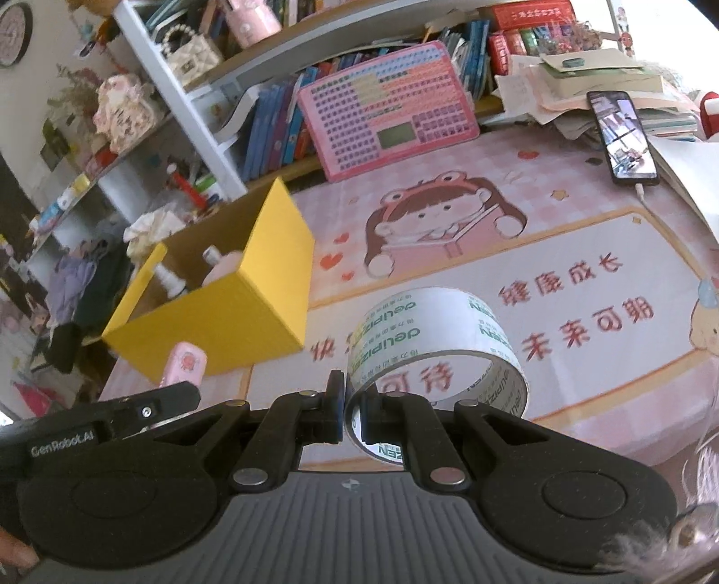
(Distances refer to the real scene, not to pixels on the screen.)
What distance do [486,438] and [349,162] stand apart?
24.93 inches

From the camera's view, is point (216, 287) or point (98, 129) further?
point (98, 129)

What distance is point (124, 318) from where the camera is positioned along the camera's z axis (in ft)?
1.252

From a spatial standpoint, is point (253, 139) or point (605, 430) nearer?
point (605, 430)

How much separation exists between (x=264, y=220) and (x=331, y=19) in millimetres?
521

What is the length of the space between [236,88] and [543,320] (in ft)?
3.039

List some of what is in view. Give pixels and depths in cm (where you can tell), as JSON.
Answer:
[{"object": "desk mat", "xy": [561, 234], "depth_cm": 31.1}, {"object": "phone", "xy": [622, 134]}, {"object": "tape roll", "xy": [431, 341], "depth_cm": 10.6}]

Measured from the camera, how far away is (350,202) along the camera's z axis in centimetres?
55.4

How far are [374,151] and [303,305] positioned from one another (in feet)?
1.243

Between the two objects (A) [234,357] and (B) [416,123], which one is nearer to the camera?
(A) [234,357]

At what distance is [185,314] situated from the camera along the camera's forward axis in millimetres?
312

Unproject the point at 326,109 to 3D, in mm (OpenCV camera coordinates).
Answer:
(-40, -377, 590)

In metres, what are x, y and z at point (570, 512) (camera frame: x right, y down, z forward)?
(0.039, 0.037, 0.040)

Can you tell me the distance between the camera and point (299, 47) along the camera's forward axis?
0.674m

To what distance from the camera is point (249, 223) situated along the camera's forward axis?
0.476 meters

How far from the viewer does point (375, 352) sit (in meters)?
0.115

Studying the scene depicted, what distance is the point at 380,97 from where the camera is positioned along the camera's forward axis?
56.1cm

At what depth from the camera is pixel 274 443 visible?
0.068 metres
